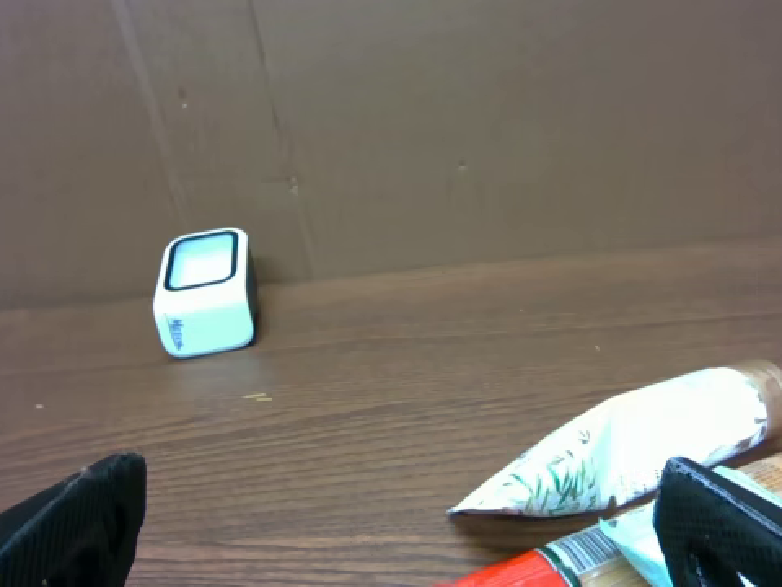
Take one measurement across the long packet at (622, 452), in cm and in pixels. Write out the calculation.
Real span: about 5.7 cm
Endpoints: (601, 404), (641, 495)
Span in the image = sqrt((641 - 601)^2 + (495 - 404)^2) = 99 px
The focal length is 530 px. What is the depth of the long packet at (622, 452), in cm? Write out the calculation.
Distance from the camera = focal length * real span / span in the image = 530 * 5.7 / 99 = 30.5 cm
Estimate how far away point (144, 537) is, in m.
0.324
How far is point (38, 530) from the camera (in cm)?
6.8
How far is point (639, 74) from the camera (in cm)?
52.6
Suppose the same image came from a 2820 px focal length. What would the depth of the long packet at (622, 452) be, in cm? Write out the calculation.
Distance from the camera = focal length * real span / span in the image = 2820 * 5.7 / 99 = 162.4 cm
